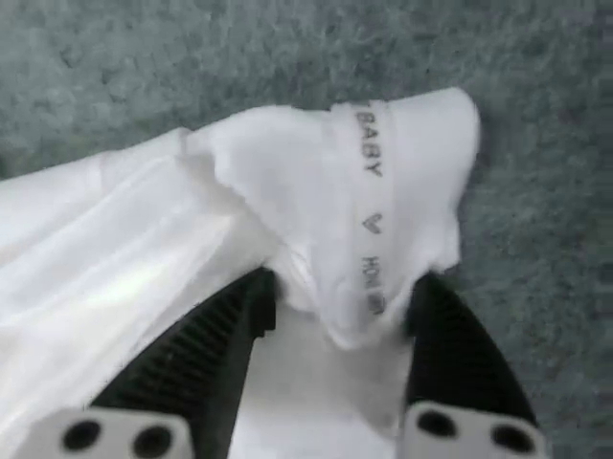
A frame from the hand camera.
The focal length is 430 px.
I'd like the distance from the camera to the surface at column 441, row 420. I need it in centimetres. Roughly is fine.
8 cm
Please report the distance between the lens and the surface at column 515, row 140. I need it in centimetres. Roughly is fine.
10 cm
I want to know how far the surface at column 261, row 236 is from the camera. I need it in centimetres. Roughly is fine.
11 cm
